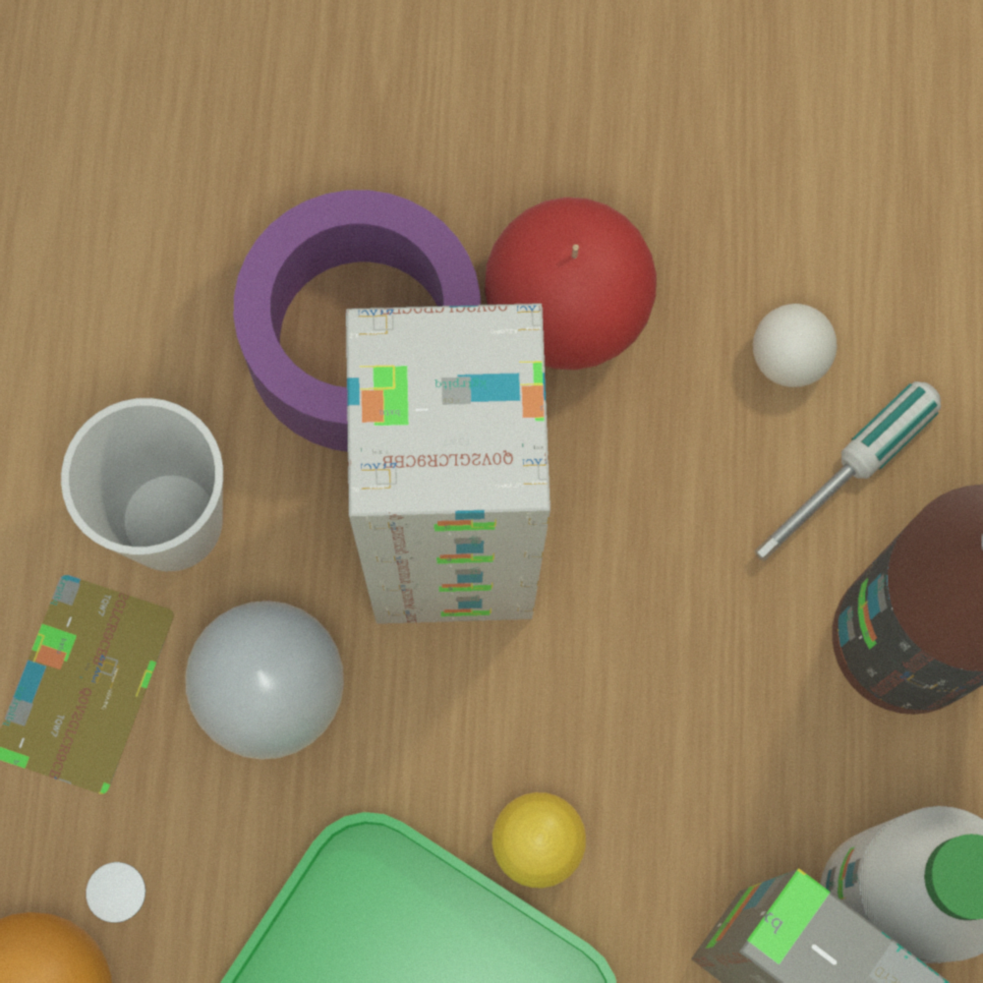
<question>I'd like the distance from the camera to the ball at x=264, y=679.</question>
<answer>81.7 cm</answer>
<question>Guess how far the cup at x=146, y=484 is from the lens.</question>
<answer>90.0 cm</answer>
<question>does the spot at x=104, y=780 exceed 200 cm in distance from the camera
(Y/N)</question>
<answer>N</answer>
<question>the depth at the screwdriver at x=866, y=453?</question>
<answer>89.3 cm</answer>
<question>Let me know the depth of the spot at x=455, y=896.</question>
<answer>85.9 cm</answer>
<question>How far away does the spot at x=41, y=260 sit from the point where this was shot?</question>
<answer>93.0 cm</answer>
<question>What's the camera depth reading for the spot at x=157, y=124?</question>
<answer>94.7 cm</answer>
<question>Work out how far the spot at x=812, y=318 is from the camera's viewpoint.</question>
<answer>89.0 cm</answer>
